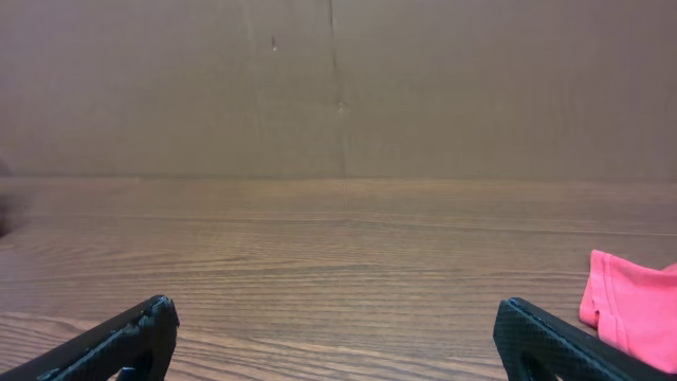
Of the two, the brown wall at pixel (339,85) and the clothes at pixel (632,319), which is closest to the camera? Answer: clothes
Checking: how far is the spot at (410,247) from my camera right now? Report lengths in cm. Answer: 43.1
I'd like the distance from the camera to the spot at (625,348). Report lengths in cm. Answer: 27.4
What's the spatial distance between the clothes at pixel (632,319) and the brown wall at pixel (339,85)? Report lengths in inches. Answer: 18.6
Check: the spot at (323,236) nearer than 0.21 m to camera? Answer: nope
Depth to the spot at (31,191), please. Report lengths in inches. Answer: 28.1
